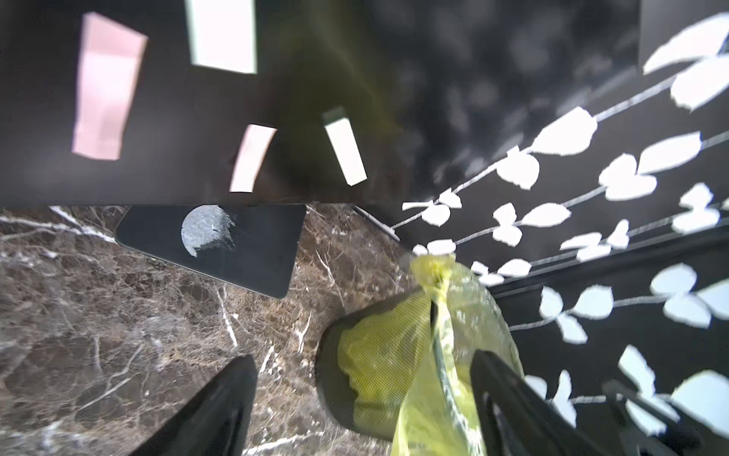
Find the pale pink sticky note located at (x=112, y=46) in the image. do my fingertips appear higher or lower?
lower

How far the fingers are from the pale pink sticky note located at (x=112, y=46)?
18.5 cm

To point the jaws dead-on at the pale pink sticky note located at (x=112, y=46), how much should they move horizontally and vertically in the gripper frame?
12.4 cm left, then 10.4 cm up

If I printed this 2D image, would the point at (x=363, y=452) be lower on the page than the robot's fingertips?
yes

